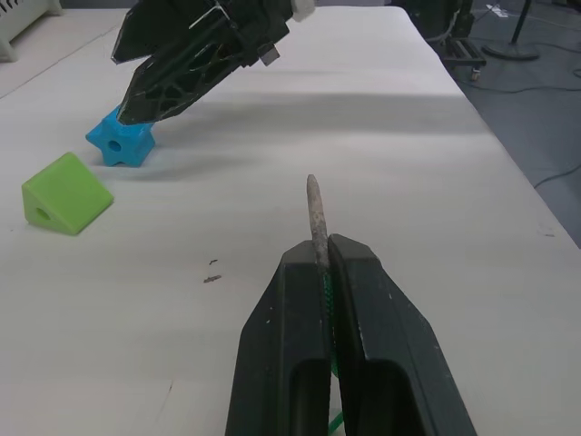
how wide the green block at column 65, row 197 is?
Answer:
About 38mm.
Which is further into the scene, the green block at column 65, row 197 or the blue block at column 123, row 144?
Answer:
The blue block.
